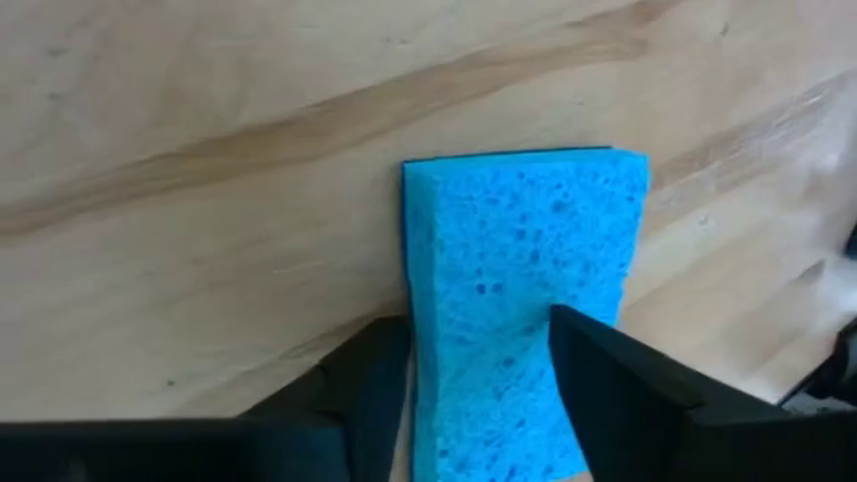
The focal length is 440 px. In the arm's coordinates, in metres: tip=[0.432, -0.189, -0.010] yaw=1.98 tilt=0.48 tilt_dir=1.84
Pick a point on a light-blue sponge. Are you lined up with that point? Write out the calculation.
Light-blue sponge: at (522, 220)
Where the gripper would land: (472, 321)
Offset right in the picture ≈ 0.004 m
Offset up in the picture ≈ 0.030 m
Picture right, in the arm's axes = (cos(yaw), sin(yaw)) = (cos(1.98), sin(1.98)) = (-0.398, 0.917)
Picture up, in the arm's axes = (-sin(yaw), cos(yaw)) = (-0.917, -0.398)
Move = offset right × picture right + offset up × picture up = 0.004 × (-0.398, 0.917) + 0.030 × (-0.917, -0.398) = (-0.029, -0.008) m
New position = tip + move = (0.432, -0.189) + (-0.029, -0.008) = (0.403, -0.197) m
Distance to move = √((-0.029)² + (-0.008)²) = 0.030 m
Lined up (within 0.02 m)? 0.030 ≥ 0.02, so no
